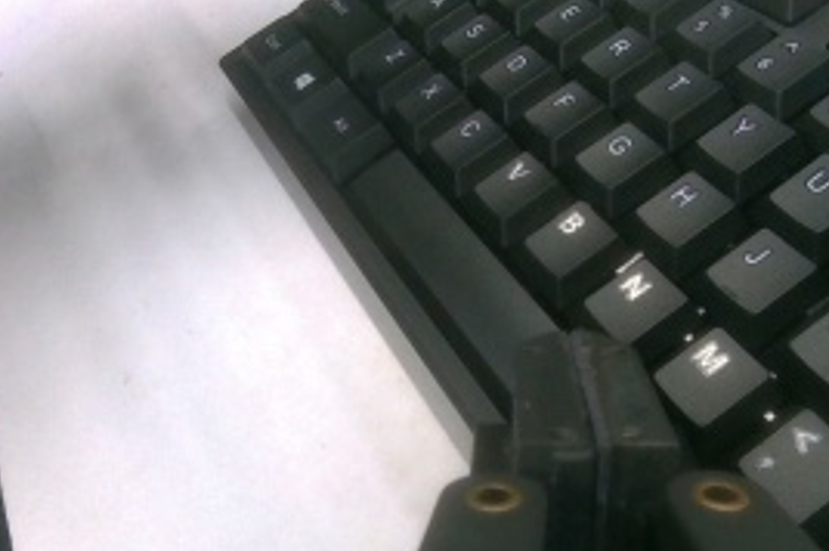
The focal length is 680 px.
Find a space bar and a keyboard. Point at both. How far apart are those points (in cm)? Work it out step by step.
Space bar: pixel (484, 314), depth ≈ 12.5 cm
Keyboard: pixel (768, 171), depth ≈ 12.4 cm
Difference across the image ≈ 5.9 cm
Depth difference = 12.5 - 12.4 = 0.1 cm
Total distance = sqrt(difference across the image^2 + depth difference^2) = sqrt(5.9^2 + 0.1^2) = 5.9 cm
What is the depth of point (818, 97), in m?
0.131
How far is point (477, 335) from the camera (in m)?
0.122
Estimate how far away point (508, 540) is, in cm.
6.2
